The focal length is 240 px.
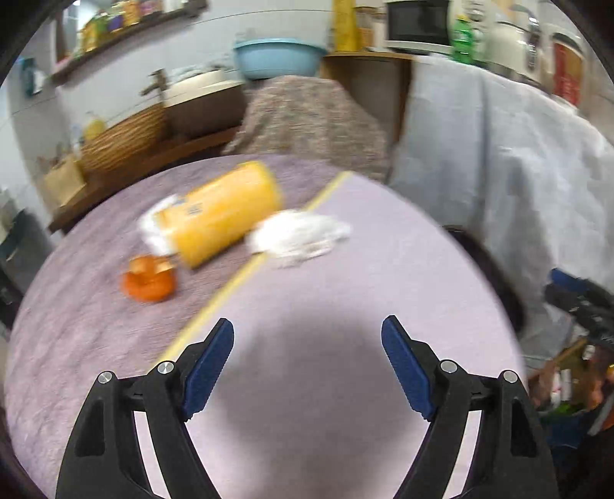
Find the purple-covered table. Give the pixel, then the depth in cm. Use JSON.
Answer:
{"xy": [326, 292], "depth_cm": 19.1}

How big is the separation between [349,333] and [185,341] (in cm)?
13.1

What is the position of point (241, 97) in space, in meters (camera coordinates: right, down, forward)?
(-0.190, -0.458, 0.543)

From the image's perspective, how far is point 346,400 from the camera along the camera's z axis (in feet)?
0.43

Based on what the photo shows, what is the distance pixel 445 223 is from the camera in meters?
0.60

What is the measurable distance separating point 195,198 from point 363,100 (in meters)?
1.17

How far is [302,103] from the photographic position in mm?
609

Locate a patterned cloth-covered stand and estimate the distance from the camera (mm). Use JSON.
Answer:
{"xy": [311, 123], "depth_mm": 659}

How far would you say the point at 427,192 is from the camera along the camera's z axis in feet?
2.01

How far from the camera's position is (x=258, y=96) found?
57.8cm

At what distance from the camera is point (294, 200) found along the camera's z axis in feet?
0.92

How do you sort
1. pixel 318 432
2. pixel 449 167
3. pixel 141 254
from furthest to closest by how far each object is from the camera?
pixel 449 167, pixel 141 254, pixel 318 432

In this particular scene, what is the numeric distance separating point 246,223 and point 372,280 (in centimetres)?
12.7

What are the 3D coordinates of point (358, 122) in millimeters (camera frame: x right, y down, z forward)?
(185, -490, 743)

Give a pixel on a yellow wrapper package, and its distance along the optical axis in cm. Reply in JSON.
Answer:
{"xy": [223, 215], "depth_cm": 20.0}

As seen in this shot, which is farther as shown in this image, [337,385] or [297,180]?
[297,180]

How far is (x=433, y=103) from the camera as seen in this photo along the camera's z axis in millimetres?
460

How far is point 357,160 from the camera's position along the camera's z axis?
2.678 feet

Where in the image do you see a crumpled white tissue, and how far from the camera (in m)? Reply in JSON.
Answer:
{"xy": [299, 236], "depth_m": 0.209}

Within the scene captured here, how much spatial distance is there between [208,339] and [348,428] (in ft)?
0.34

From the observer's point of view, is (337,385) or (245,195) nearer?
(337,385)

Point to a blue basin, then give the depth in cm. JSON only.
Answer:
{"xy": [278, 58], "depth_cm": 54.3}
